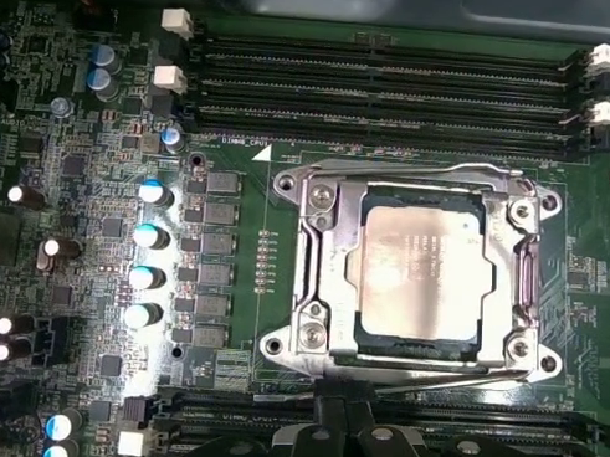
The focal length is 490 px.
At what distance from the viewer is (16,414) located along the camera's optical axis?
0.512 feet

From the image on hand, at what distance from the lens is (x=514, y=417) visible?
0.166m

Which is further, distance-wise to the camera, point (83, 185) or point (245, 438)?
point (83, 185)

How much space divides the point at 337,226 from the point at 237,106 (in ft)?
0.186

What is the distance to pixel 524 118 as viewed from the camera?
0.581 ft

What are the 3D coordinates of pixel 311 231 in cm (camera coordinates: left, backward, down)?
(-0.2, -16.9, 0.1)

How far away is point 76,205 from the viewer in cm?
17.3

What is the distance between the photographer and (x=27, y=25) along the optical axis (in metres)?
0.180

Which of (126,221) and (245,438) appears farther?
(126,221)

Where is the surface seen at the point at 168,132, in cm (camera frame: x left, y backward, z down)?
(4.7, -16.8, -3.3)

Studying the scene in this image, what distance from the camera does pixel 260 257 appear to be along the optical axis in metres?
0.172

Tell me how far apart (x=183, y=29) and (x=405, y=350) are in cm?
13.1

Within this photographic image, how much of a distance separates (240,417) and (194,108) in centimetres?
10.4

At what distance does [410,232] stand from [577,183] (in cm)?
6.8

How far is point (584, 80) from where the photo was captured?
168mm

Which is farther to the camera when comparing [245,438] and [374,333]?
[374,333]

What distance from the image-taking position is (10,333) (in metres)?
0.158

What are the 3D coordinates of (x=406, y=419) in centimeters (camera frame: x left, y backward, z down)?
(-3.4, -16.4, 6.3)

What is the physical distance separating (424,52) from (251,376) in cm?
13.1

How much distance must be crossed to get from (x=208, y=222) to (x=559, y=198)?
126 mm

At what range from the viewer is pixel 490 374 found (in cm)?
16.7
